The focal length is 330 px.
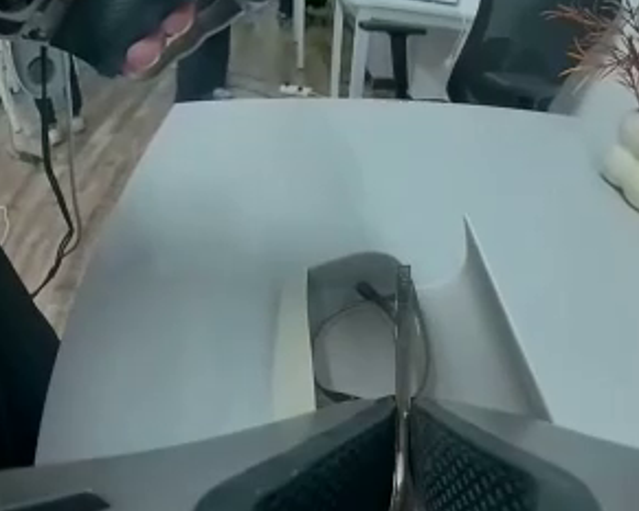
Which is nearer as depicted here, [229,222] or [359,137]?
[229,222]

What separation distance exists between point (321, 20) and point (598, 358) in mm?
5024

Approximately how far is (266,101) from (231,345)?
0.28 m

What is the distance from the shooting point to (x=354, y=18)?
1.20 meters

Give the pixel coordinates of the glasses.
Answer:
(400,343)

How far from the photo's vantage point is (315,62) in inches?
110.09

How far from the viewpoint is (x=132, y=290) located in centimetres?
18.3

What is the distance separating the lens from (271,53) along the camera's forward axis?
292.8 centimetres

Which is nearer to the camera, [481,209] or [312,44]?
[481,209]

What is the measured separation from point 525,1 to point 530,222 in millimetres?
1055

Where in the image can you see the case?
(495, 314)

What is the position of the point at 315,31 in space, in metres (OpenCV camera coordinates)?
(-0.171, -2.738, 3.660)

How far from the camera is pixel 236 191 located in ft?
0.79

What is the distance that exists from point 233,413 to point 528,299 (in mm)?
168

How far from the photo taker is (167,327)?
16.7 centimetres

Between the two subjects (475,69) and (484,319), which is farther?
(475,69)

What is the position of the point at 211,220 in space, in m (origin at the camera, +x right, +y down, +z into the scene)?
(-0.071, -0.022, 0.221)

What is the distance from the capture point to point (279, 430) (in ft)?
0.28

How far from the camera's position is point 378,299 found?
169mm
